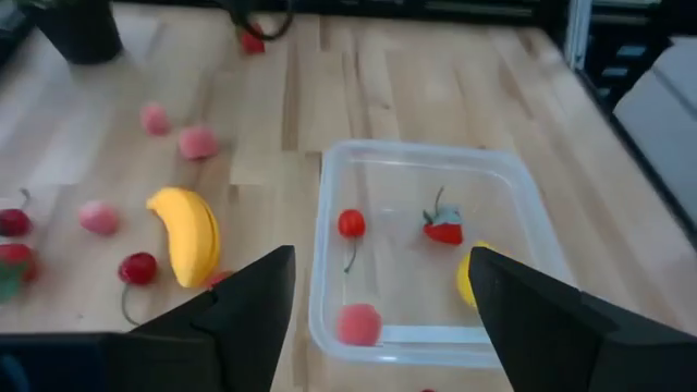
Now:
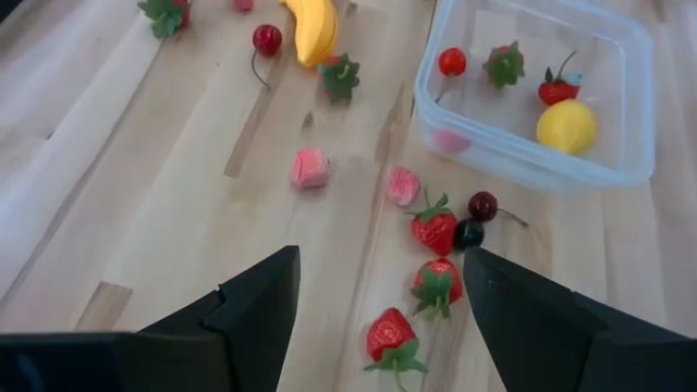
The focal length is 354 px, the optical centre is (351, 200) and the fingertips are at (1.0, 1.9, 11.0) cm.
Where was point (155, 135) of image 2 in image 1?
out of view
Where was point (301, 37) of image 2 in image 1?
[177, 257]
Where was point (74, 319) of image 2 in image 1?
out of view
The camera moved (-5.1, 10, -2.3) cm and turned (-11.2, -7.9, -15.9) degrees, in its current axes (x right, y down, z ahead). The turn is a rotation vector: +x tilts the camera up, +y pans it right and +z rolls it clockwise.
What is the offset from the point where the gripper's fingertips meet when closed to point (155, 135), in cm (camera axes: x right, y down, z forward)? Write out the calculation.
Same point in image 1: out of view, so can't triangulate
Depth ≈ 27.5 cm
Right of the camera ≈ -15.4 cm
Down from the camera ≈ -5.1 cm
From the fingertips = (right, down, depth) - fingertips = (-15.4, -5.1, 27.5) - (1.0, 1.9, 11.0) = (-16.4, -7.0, 16.5) cm
If I closed now, would that point be between the fingertips? no
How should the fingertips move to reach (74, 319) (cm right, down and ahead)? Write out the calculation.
Same point in image 1: out of view, so can't triangulate
Depth ≈ 22.1 cm
Right of the camera ≈ -17.6 cm
Down from the camera ≈ 7.6 cm
From the fingertips = (right, down, depth) - fingertips = (-17.6, 7.6, 22.1) - (1.0, 1.9, 11.0) = (-18.6, 5.7, 11.1) cm
If I closed now, would that point be between the fingertips? no
